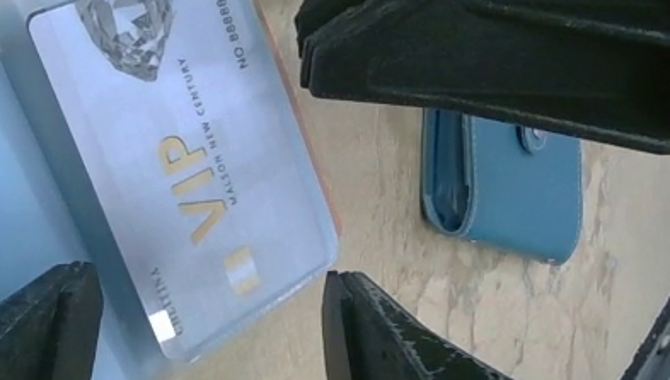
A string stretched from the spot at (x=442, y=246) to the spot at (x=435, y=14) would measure 16.1 cm.
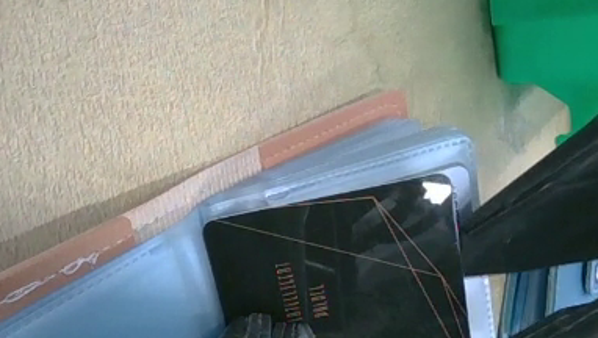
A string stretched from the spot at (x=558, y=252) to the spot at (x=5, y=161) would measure 11.8 cm.
